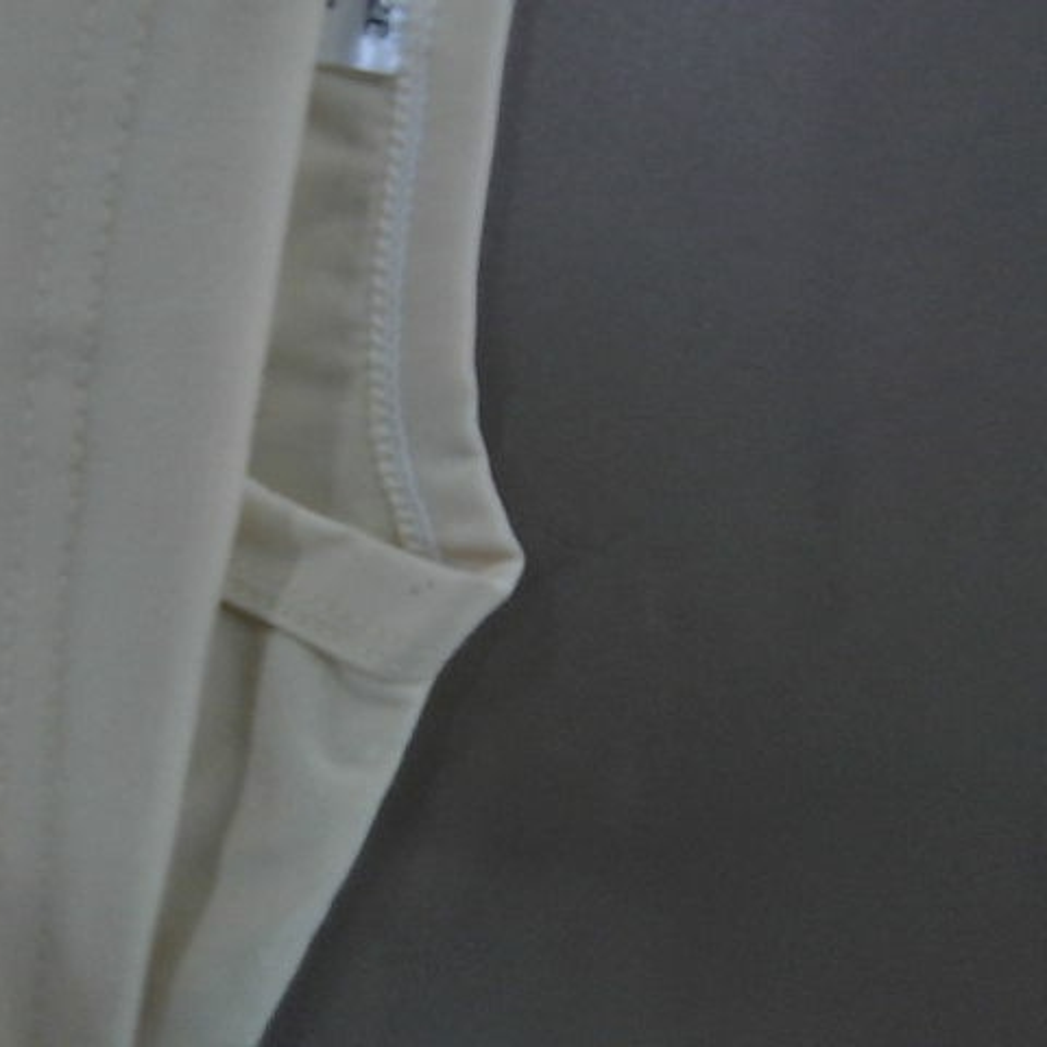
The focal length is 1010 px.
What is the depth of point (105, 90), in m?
0.13
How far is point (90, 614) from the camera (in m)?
0.14
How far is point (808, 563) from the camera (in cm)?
16.7
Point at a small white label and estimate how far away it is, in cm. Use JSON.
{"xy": [369, 33], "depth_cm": 14.7}
